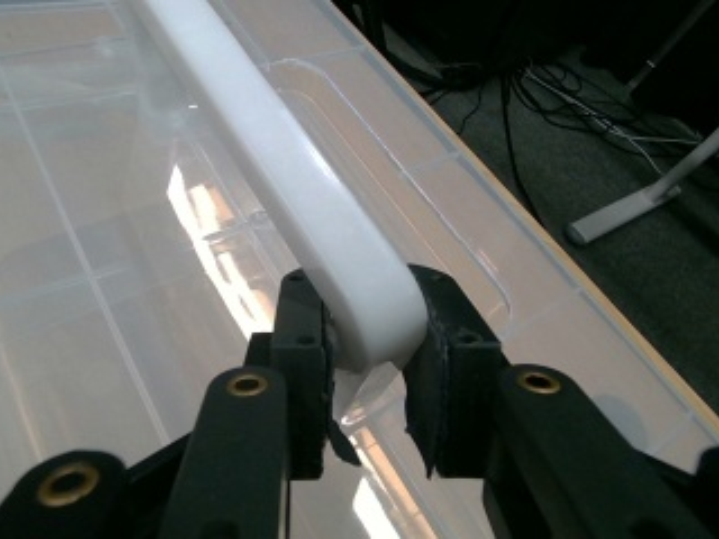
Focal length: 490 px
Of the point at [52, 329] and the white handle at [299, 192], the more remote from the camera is the point at [52, 329].
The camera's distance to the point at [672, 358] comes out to 1272 millimetres.
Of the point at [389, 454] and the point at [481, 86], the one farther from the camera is the point at [481, 86].
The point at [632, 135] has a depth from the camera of 1714 millimetres.
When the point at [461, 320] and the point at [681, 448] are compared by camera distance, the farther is the point at [681, 448].
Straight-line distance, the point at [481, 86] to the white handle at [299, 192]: 1728 millimetres.
